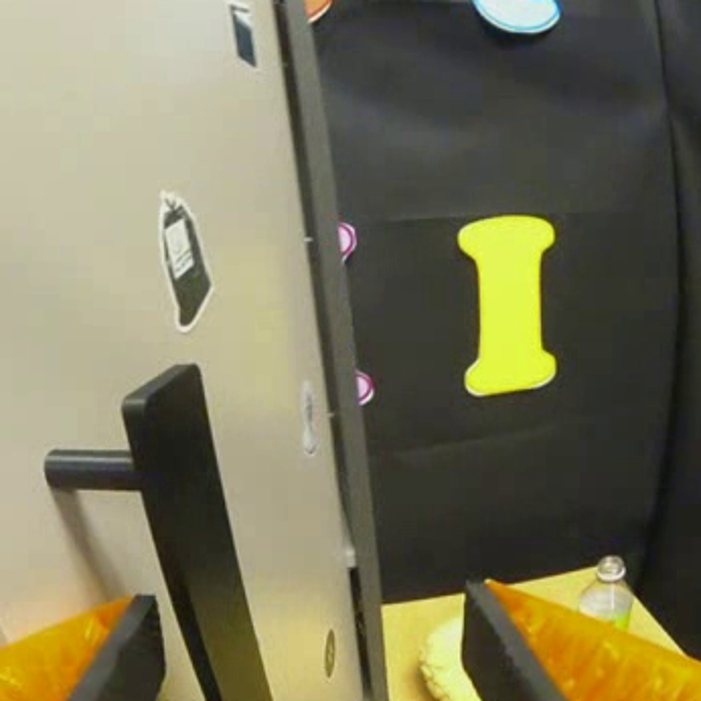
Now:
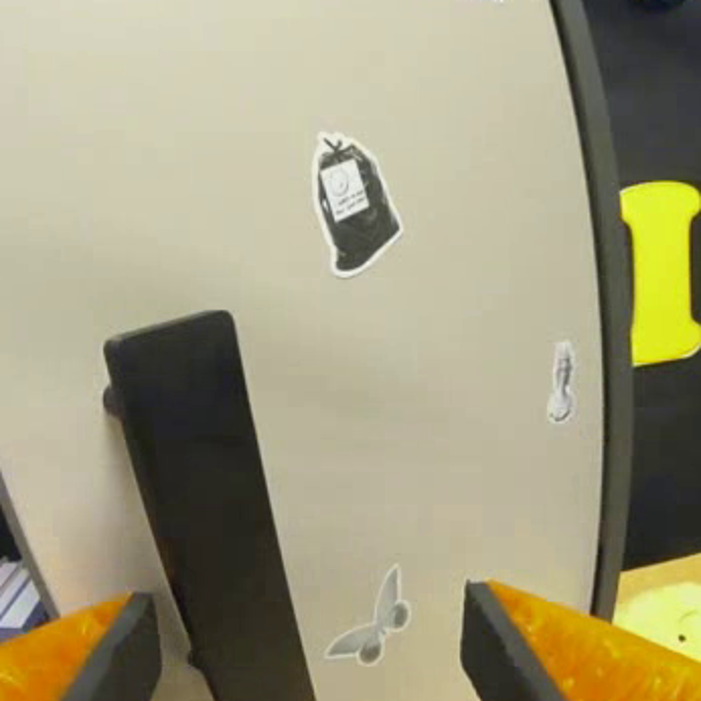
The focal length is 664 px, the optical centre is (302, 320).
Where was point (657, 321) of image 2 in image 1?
[504, 352]
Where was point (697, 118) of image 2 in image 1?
[559, 152]
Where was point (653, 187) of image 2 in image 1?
[502, 222]
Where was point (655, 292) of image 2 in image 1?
[502, 324]
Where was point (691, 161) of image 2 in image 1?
[549, 194]
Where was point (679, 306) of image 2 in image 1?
[529, 338]
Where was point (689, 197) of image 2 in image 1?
[542, 231]
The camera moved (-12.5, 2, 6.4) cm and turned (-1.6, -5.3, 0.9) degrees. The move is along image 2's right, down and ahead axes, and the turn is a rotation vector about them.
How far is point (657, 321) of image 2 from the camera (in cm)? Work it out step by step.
In image 1: (504, 352)
Lens distortion: too large to triangulate
Depth ≈ 91.2 cm
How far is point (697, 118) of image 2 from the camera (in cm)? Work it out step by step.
In image 1: (559, 152)
Lens distortion: too large to triangulate
Depth ≈ 84.4 cm
